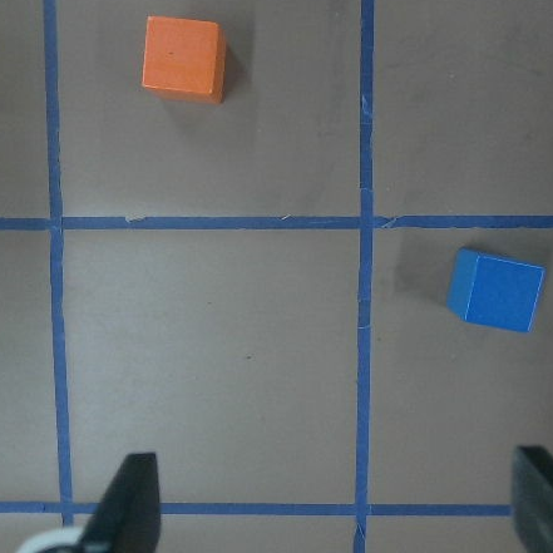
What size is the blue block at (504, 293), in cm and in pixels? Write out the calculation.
Real span ≈ 6.4 cm
Edge pixels: (451, 281), (538, 301)
Apparent span = √((538 − 451)² + (301 − 281)²) = 89 px
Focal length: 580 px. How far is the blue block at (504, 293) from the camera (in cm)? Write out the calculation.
Distance = focal length × real span ÷ apparent span = 580 × 6.4 ÷ 89 = 41.7 cm
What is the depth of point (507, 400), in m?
0.47
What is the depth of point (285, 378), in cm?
47.2
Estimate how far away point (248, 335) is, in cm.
46.9
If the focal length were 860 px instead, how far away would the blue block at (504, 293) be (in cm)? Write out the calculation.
Distance = focal length × real span ÷ apparent span = 860 × 6.4 ÷ 89 = 61.8 cm
